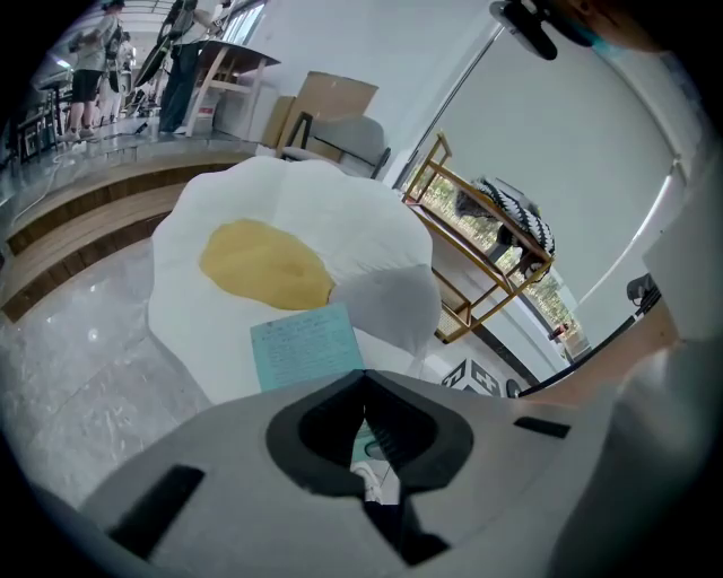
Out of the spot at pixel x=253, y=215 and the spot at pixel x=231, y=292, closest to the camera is the spot at pixel x=231, y=292.
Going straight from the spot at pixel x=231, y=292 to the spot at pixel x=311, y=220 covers 387 mm.
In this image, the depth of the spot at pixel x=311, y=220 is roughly 587 mm.
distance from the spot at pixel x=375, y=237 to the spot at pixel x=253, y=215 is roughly 422 mm
